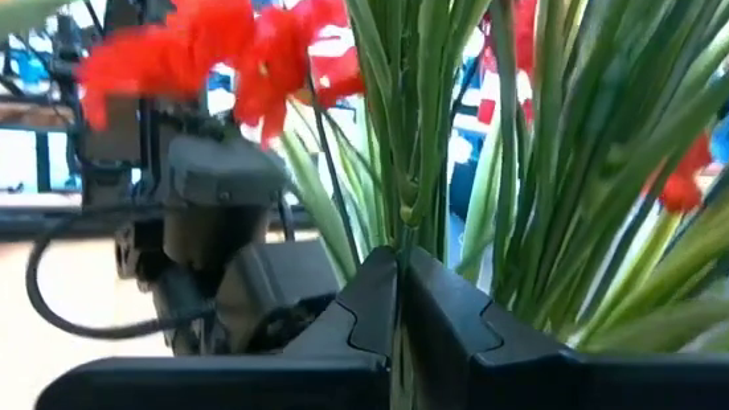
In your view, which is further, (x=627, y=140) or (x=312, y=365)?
(x=627, y=140)

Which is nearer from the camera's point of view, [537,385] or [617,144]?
[537,385]

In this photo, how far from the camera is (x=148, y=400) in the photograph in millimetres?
34

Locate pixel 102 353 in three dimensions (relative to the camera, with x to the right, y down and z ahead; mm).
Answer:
(-209, 119, 343)

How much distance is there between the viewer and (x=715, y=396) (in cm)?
3.5

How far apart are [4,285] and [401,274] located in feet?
1.583

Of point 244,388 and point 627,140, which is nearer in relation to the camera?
point 244,388

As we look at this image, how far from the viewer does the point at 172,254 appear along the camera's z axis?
0.225 metres

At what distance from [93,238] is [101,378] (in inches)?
23.57

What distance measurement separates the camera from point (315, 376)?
0.034 metres

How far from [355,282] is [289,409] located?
4.9cm

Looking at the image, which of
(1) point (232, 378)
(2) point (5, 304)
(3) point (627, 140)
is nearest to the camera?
(1) point (232, 378)

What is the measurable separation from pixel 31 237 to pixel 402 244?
0.563m

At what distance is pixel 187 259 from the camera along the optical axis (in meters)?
0.223

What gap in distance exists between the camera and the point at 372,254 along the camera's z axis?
0.326 ft

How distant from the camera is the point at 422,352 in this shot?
0.287 feet

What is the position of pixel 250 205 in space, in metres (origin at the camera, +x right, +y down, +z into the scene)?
(-0.058, 0.000, 0.218)

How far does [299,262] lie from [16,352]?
0.955 feet

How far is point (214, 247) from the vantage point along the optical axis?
0.717ft

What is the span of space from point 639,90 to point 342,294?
3.29 inches

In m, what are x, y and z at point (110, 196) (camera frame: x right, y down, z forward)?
(-0.307, -0.011, 0.517)

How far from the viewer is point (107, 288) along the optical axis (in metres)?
0.435

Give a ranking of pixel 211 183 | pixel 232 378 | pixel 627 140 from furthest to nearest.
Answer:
pixel 211 183, pixel 627 140, pixel 232 378
